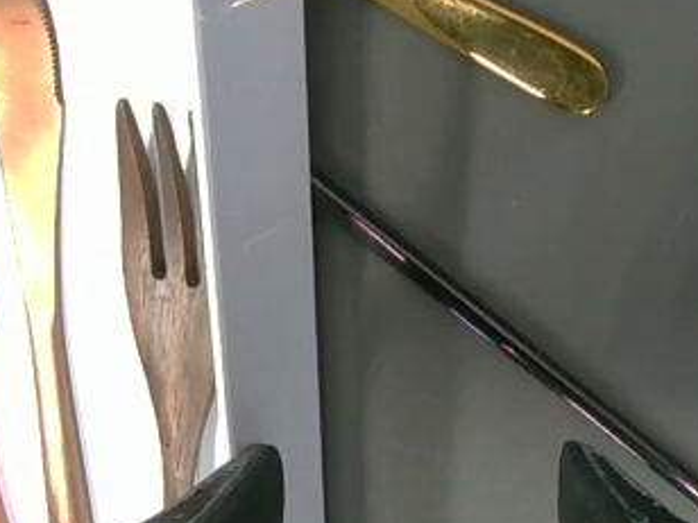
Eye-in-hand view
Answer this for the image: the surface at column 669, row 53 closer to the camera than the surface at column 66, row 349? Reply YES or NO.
YES

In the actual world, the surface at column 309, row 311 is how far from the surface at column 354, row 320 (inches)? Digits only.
0.5

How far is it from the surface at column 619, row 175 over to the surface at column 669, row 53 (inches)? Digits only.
0.8

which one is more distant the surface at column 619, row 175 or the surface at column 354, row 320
surface at column 354, row 320

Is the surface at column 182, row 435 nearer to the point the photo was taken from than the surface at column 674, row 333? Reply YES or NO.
NO

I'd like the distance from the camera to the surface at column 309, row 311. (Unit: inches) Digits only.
6.4

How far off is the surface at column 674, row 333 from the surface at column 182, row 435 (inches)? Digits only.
3.8

